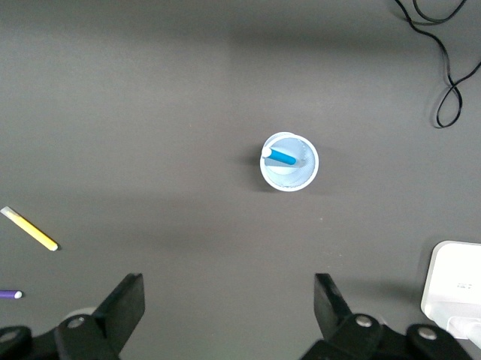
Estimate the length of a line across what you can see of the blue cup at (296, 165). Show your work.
Physical span ≈ 9.7 cm
Edges: (260, 152), (317, 173)
Span in pixels = √((317 - 260)² + (173 - 152)²) = 61 px
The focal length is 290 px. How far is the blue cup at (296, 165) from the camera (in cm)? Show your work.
Depth = focal length · physical span / span in pixels = 290 · 9.7 / 61 = 46.1 cm
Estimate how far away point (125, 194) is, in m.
0.58
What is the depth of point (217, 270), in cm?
59.7
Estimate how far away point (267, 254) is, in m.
0.58
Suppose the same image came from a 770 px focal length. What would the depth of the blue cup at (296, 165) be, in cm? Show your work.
Depth = focal length · physical span / span in pixels = 770 · 9.7 / 61 = 122.4 cm
